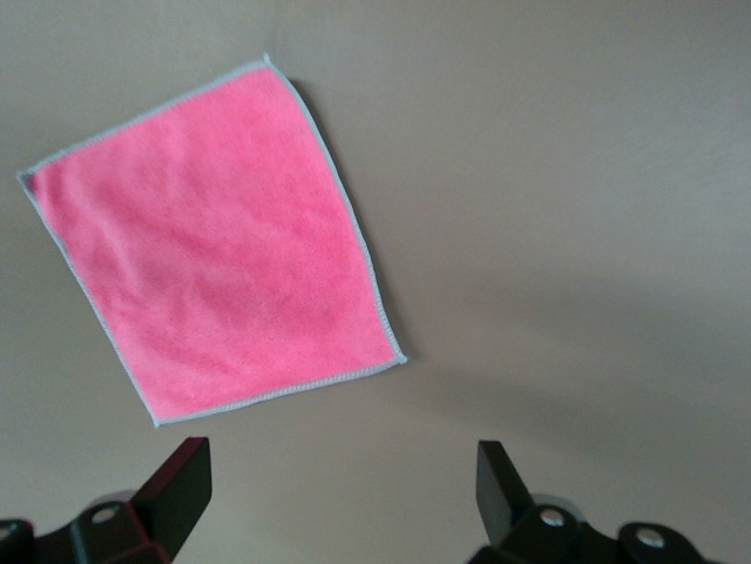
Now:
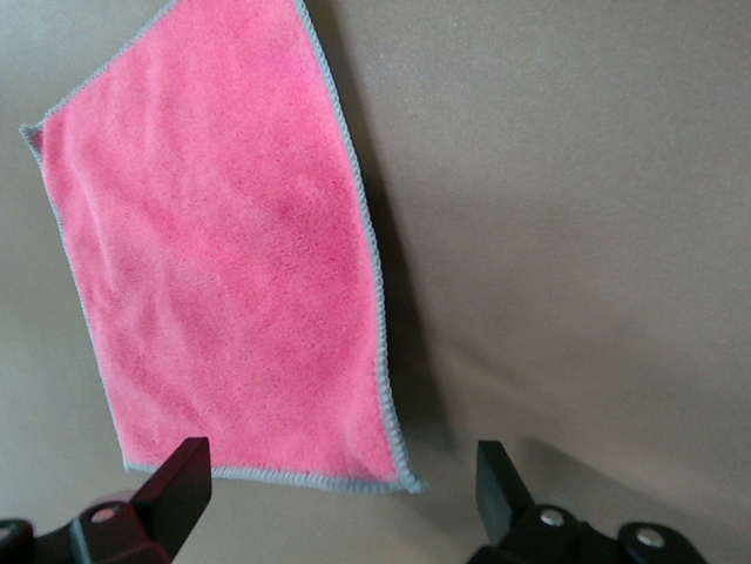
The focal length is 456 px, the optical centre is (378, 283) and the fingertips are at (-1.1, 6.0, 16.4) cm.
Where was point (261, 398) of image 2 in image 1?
[285, 345]
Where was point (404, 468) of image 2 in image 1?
[398, 352]
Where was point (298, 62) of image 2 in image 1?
[302, 145]
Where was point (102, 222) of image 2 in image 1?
[129, 247]
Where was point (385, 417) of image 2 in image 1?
[386, 330]
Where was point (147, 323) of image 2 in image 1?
[177, 315]
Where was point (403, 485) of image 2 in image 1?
[397, 361]
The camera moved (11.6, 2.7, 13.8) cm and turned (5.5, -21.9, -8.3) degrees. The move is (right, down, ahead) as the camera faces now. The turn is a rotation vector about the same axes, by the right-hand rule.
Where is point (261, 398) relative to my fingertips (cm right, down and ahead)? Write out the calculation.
Match in image 1: (285, 345)
Lens distortion: small
Without the rotation = (285, 345) rotated by (-5.5, 21.9, 8.3) degrees = (450, 389)
Disparity in x = 450 - 261 = 189 px
Pixels from centre = 450 - 378 = 72 px
Depth = (focal length * move right - pixels from centre * move ahead) / disparity = (456 * 11.6 - 72 * 13.8) / 189 = (5289.6 - 993.6) / 189 = 4296 / 189 = 22.7 cm
Right of the camera = (x - centre x) * depth / focal length = (261 - 378) * 22.7 / 456 = -5.8 cm
Down from the camera = (y - centre y) * depth / focal length = (398 - 283) * 22.7 / 456 = 5.7 cm
Offset = (right, down, depth) - fingertips = (-5.8, 5.7, 22.7) - (-1.1, 6.0, 16.4) = (-4.7, -0.3, 6.3) cm
Between the fingers? no
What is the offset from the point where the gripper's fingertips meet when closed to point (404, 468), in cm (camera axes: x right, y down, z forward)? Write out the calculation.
Match in image 1: (398, 352)
Lens distortion: small
Without the rotation = (398, 352) rotated by (-5.5, 21.9, 8.3) degrees = (571, 423)
Disparity in x = 571 - 404 = 167 px
Pixels from centre = 571 - 378 = 193 px
Depth = (focal length * move right - pixels from centre * move ahead) / disparity = (456 * 11.6 - 193 * 13.8) / 167 = (5289.6 - 2663.4) / 167 = 2626.2 / 167 = 15.7 cm
Right of the camera = (x - centre x) * depth / focal length = (404 - 378) * 15.7 / 456 = 0.9 cm
Down from the camera = (y - centre y) * depth / focal length = (468 - 283) * 15.7 / 456 = 6.4 cm
Offset = (right, down, depth) - fingertips = (0.9, 6.4, 15.7) - (-1.1, 6.0, 16.4) = (2.0, 0.4, -0.7) cm
Between the fingers? yes
